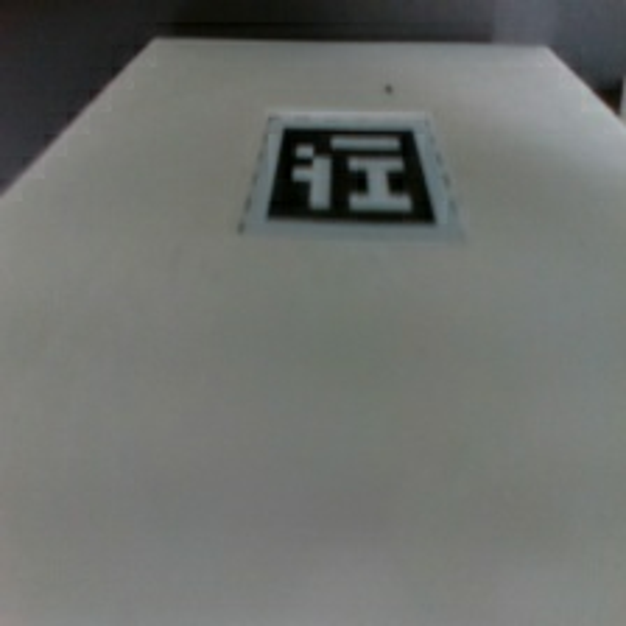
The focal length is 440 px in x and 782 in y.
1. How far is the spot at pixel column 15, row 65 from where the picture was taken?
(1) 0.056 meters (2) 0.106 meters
2
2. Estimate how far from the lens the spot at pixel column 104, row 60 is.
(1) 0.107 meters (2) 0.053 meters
1
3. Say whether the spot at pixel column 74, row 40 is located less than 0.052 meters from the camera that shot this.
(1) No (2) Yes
1
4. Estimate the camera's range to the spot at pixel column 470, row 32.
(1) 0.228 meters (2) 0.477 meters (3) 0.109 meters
3
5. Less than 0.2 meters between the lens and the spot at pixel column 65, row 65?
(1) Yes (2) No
1
